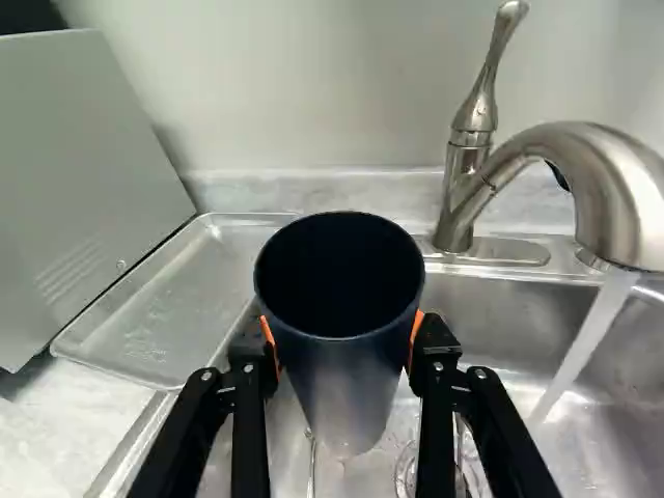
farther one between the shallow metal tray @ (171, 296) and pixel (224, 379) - the shallow metal tray @ (171, 296)
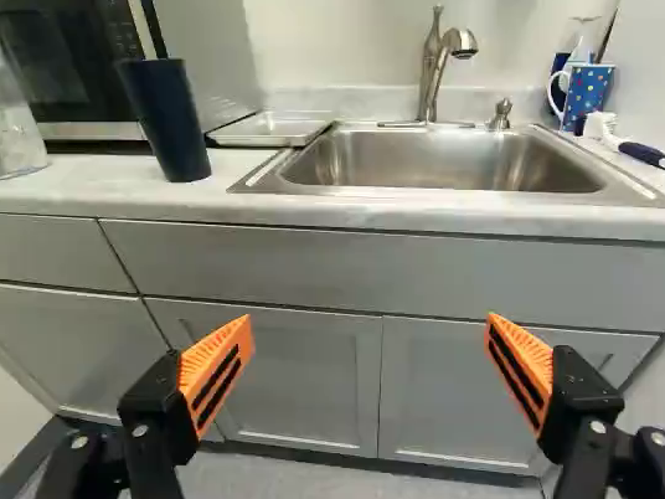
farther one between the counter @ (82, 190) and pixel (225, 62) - pixel (225, 62)
